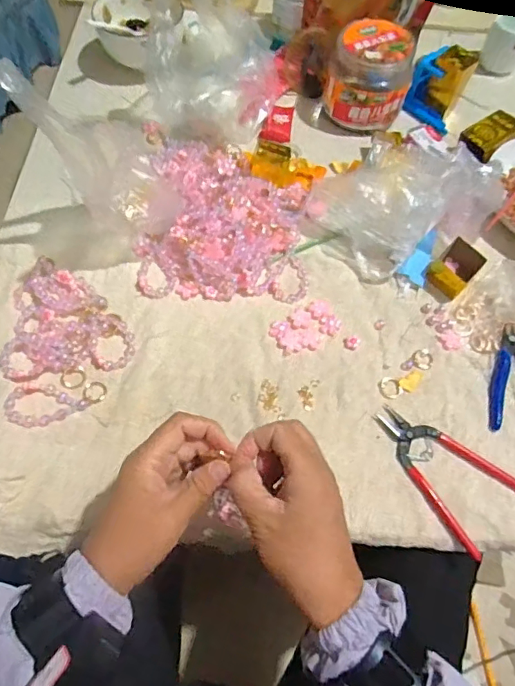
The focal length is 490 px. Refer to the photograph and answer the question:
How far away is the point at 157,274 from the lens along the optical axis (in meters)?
0.550

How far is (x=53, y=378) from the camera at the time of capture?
0.487 metres

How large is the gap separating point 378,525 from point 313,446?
0.434 feet

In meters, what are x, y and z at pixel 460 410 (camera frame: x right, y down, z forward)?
(0.205, 0.068, 0.494)

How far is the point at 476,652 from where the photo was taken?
2.756 ft

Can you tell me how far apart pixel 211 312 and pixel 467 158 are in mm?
357

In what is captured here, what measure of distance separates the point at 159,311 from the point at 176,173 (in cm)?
19.9

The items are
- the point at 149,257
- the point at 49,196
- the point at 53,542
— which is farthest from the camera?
the point at 49,196

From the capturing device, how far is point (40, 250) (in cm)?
55.9

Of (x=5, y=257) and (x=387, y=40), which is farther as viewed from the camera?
(x=387, y=40)

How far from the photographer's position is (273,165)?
1.963 ft

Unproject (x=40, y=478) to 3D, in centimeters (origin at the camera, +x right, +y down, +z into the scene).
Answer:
(-19.7, 12.3, 44.6)

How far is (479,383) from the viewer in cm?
50.9

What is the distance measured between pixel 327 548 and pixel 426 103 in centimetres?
62.6

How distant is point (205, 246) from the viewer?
530 millimetres

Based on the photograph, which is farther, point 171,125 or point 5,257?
point 171,125

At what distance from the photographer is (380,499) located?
0.451 meters

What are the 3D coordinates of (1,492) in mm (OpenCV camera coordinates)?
(-228, 133, 436)

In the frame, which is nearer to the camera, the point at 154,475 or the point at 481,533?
the point at 154,475

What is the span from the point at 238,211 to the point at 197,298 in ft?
0.361

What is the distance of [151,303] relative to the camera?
1.767ft

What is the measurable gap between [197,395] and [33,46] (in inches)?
53.77

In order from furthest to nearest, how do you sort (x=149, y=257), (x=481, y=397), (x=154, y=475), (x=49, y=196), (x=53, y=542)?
(x=49, y=196)
(x=149, y=257)
(x=481, y=397)
(x=53, y=542)
(x=154, y=475)
